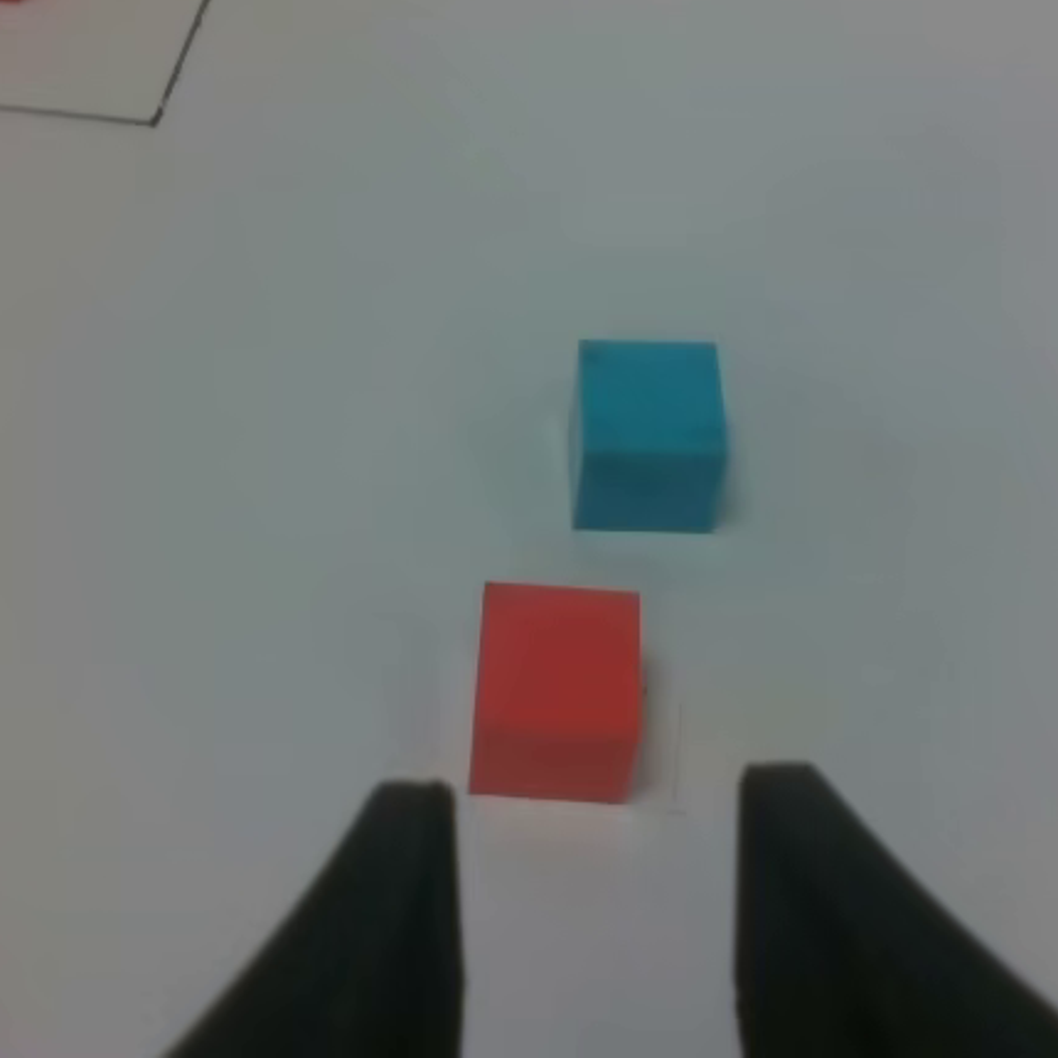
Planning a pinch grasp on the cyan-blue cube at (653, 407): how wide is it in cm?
Just about 4.2 centimeters.
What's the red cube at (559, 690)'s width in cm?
Close to 3.9 centimeters.
